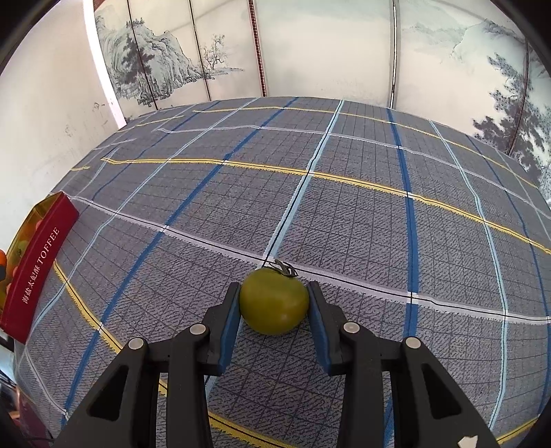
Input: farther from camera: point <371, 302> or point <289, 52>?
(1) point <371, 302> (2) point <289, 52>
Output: 2
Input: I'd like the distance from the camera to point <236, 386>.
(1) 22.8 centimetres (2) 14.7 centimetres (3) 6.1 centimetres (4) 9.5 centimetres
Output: 4
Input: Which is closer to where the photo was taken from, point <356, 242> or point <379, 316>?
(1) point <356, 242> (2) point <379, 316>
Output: 2
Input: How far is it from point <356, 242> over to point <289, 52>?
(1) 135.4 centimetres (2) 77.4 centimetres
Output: 2
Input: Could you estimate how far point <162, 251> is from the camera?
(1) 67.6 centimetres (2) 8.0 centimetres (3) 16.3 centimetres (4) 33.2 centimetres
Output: 3
